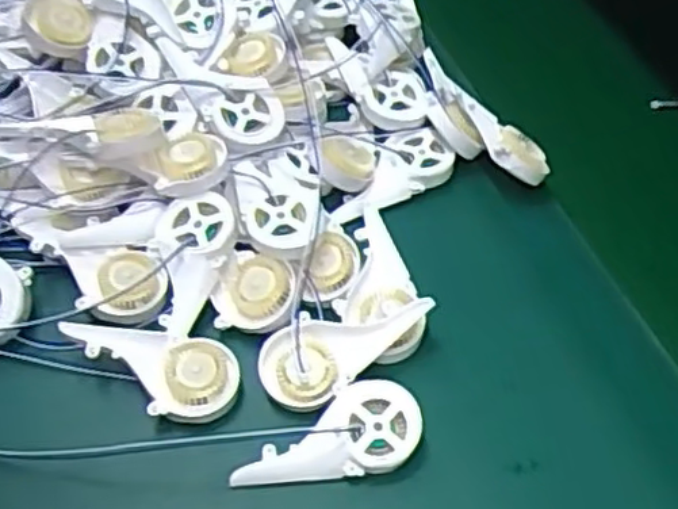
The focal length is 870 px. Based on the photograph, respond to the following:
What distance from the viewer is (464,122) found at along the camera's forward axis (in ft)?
1.763

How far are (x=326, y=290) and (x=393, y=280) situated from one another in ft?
0.123

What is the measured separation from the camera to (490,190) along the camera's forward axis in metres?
0.537

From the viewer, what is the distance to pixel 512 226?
0.524 m

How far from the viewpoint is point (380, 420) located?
42.2cm

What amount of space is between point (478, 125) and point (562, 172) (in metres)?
0.241

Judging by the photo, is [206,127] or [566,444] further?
[206,127]

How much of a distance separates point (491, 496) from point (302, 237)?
16.8 cm

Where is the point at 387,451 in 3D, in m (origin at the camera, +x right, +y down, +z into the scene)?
(0.024, 0.095, 0.418)

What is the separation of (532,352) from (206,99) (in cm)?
24.0

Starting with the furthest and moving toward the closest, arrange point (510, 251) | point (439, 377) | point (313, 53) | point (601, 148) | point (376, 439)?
point (601, 148) → point (313, 53) → point (510, 251) → point (439, 377) → point (376, 439)

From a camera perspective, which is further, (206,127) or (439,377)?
(206,127)

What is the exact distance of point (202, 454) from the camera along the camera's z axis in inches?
16.79

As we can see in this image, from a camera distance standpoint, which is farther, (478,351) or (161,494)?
(478,351)

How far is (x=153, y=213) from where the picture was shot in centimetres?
50.1

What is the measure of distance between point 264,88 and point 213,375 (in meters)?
0.177

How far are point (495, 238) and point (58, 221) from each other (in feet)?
0.836

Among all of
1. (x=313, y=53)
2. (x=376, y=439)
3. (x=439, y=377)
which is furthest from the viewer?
(x=313, y=53)

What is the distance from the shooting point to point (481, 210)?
1.747ft

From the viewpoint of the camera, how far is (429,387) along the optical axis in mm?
455

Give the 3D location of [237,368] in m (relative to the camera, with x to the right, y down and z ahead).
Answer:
(-0.053, 0.060, 0.460)

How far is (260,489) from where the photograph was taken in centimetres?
42.1

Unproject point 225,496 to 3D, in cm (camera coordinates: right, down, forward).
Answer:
(-5.5, 11.7, 42.0)
